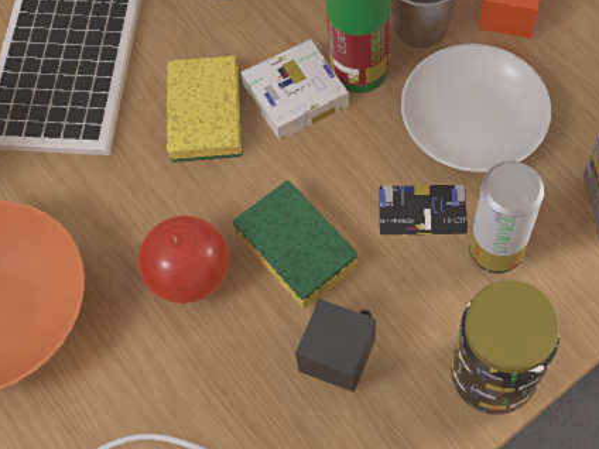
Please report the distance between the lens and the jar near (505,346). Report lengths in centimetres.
Its depth is about 74.4 centimetres.

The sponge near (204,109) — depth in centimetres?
The camera is 98.5 centimetres from the sponge near (204,109).

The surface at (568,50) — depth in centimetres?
Somewhere near 101.7 centimetres.

